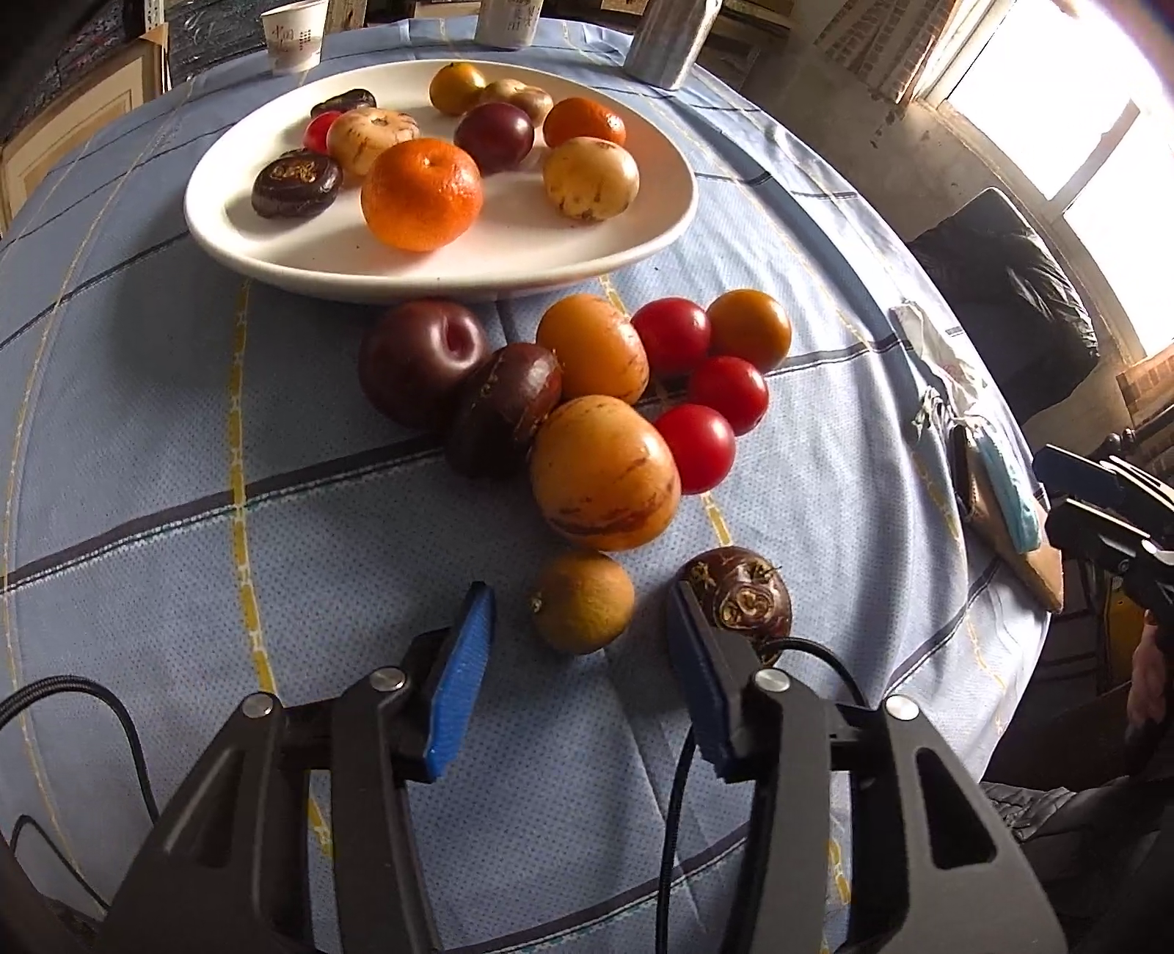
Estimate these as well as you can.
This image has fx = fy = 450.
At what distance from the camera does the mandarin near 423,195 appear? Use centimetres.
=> I'd estimate 12.6 centimetres.
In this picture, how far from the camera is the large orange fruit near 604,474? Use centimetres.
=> About 10.8 centimetres.
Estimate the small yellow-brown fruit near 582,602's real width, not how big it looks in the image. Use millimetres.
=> I'd say 27 millimetres.
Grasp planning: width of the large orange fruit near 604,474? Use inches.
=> Best guess: 1.5 inches.
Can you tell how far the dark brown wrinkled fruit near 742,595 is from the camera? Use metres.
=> 0.124 metres, roughly.
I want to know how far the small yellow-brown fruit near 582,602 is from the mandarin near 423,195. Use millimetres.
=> approx 141 millimetres
